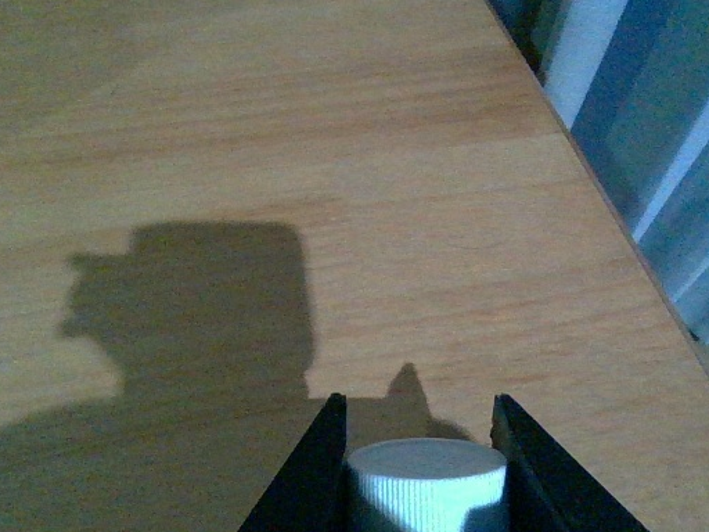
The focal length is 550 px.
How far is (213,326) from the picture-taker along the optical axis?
0.511ft

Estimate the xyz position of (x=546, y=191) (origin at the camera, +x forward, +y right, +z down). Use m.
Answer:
(0.186, 0.065, -0.025)

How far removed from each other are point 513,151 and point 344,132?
61 mm

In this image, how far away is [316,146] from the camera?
0.199 meters

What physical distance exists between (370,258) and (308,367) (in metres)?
0.040

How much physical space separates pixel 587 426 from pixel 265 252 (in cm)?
10.4

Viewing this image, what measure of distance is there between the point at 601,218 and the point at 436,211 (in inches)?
2.15

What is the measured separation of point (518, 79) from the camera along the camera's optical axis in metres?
0.223

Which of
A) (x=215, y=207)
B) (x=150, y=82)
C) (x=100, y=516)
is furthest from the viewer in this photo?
(x=150, y=82)

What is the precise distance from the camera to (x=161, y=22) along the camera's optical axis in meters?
0.240

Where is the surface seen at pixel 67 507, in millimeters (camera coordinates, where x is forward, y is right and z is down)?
(127, -67, 56)

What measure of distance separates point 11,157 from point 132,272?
69 mm

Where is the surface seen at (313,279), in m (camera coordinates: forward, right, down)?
(0.165, -0.012, 0.004)

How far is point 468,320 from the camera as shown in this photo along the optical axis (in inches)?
6.09

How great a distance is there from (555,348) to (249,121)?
133mm

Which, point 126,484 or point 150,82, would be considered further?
point 150,82

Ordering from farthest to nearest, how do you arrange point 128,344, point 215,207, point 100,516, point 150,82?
point 150,82 → point 215,207 → point 128,344 → point 100,516

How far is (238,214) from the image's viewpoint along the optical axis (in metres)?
0.180

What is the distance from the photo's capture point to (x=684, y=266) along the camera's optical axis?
51.8cm

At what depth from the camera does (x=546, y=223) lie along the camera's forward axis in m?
0.177

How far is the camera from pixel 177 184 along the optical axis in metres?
0.187

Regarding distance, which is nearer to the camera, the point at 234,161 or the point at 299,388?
the point at 299,388

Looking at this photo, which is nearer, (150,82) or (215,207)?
(215,207)
